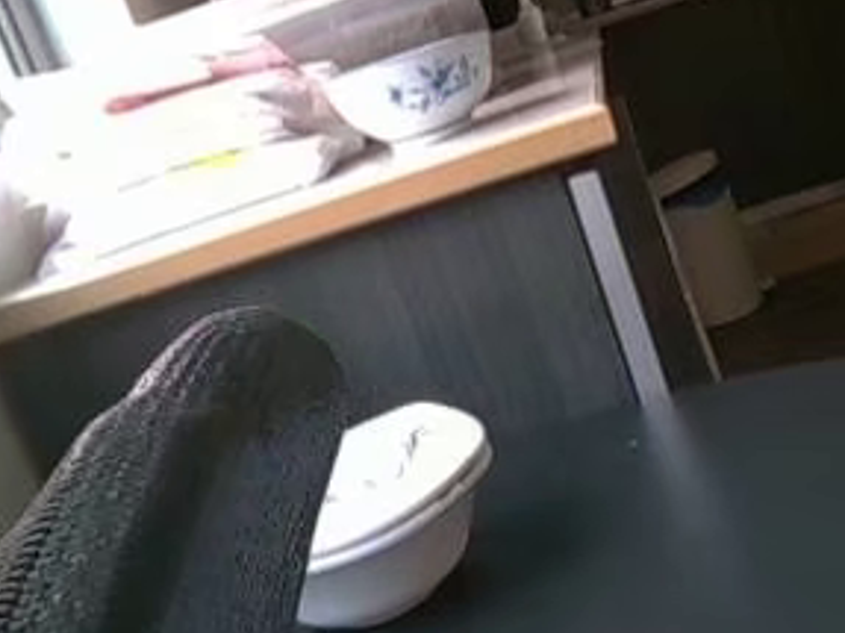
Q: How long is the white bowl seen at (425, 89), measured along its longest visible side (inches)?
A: 4.2
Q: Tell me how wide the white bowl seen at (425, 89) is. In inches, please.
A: 2.2
